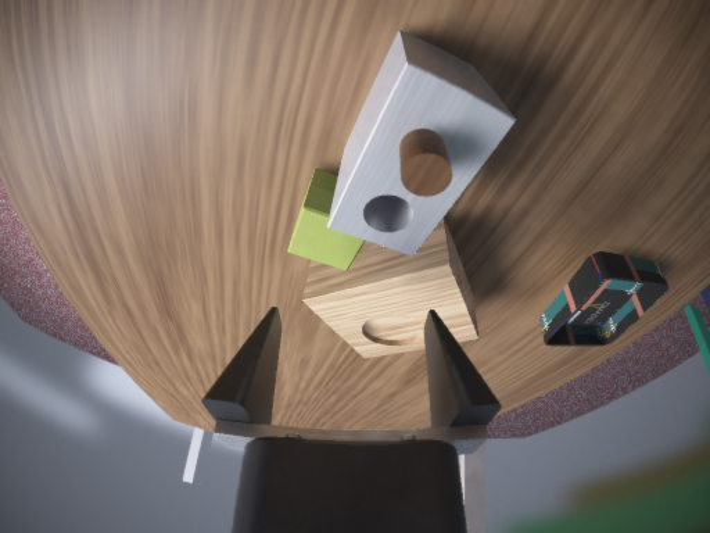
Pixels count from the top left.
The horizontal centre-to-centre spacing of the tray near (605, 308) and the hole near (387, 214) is 8.5 inches.
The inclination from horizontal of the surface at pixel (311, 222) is 0°.
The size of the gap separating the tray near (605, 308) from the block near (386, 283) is 2.8 inches.
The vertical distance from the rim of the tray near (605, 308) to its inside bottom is 0.8 inches.
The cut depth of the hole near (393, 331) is 0.2 inches.
